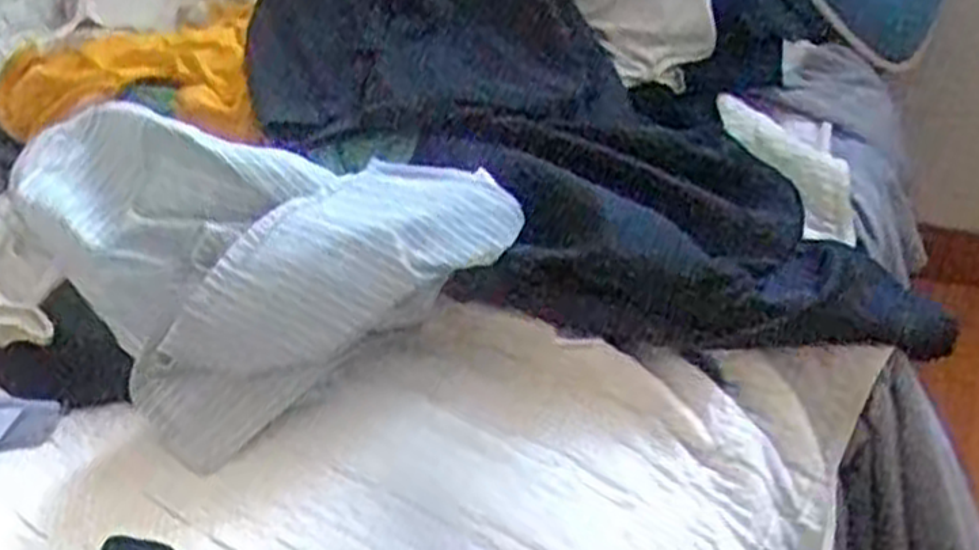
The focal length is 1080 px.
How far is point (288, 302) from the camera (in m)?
0.63
